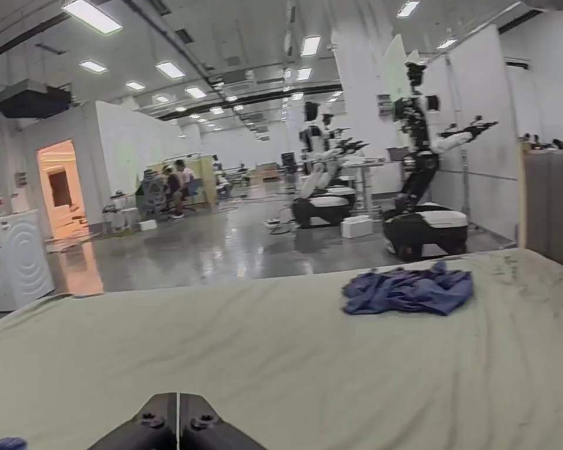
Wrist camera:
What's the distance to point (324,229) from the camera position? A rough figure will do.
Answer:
14 ft
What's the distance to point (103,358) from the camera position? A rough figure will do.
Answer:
2 ft
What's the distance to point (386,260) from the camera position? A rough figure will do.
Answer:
9 ft
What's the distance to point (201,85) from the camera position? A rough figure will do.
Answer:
26 ft
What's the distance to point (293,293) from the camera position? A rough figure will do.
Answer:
3 ft
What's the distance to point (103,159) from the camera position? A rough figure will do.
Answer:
21 ft
